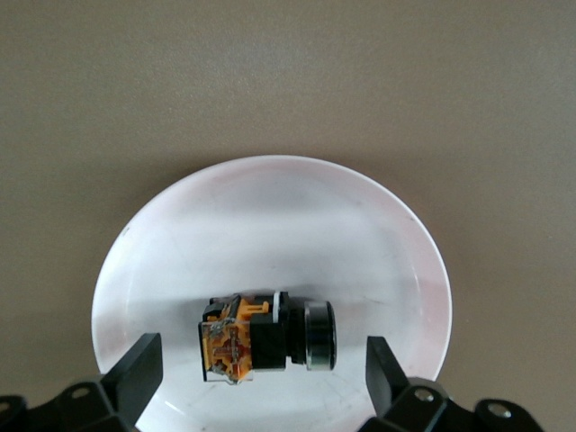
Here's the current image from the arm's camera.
For this image, is the spot at (305, 257) less than 8 cm away from the camera?
No.
how far away is the pink plate at (271, 226) from the camera in this shot
(in centimetres) Answer in a sentence. Not visible? Then just say "none".
I'd estimate 18.3 cm.
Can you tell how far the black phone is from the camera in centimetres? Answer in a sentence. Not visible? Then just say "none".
none
Check whether the distance from the camera to the orange switch is below 11 cm. Not visible? Then just say "none".
No.
